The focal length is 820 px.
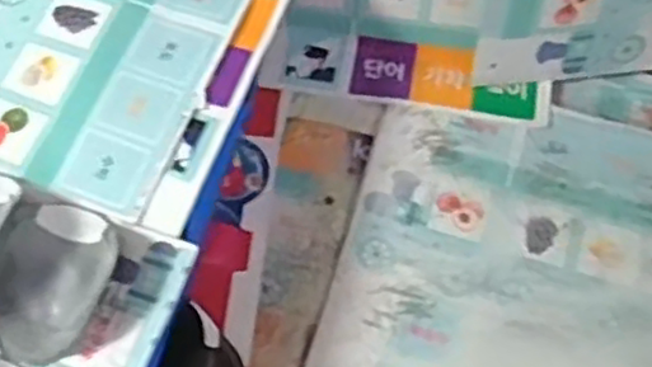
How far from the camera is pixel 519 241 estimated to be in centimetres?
94.6

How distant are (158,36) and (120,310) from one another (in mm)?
295

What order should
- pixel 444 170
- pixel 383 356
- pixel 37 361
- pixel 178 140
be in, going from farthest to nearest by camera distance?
pixel 444 170 → pixel 383 356 → pixel 178 140 → pixel 37 361

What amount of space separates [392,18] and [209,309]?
405mm

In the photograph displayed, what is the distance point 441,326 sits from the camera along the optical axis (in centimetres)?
88.2

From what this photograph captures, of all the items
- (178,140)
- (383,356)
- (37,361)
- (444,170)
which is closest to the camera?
(37,361)

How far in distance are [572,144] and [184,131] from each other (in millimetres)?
470

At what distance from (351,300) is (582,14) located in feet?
1.364

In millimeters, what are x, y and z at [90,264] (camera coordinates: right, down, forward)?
(-205, 72, 704)

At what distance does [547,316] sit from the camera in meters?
0.903

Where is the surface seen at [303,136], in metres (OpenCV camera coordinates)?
(-0.028, -0.056, 0.991)

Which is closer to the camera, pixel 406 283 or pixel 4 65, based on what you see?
pixel 4 65

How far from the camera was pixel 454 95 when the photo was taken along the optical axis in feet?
3.375

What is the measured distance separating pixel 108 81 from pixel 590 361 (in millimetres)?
566

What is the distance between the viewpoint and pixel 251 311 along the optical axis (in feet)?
2.904

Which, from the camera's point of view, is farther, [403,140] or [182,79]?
[403,140]

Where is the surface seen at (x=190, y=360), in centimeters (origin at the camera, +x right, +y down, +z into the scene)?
(-13.8, 17.9, 83.0)

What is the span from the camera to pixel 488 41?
3.204 feet

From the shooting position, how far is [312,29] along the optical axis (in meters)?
1.021

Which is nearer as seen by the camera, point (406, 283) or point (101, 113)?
point (101, 113)

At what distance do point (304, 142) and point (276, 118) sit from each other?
0.048 metres

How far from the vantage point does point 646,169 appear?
1.006m

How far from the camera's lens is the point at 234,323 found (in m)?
0.877
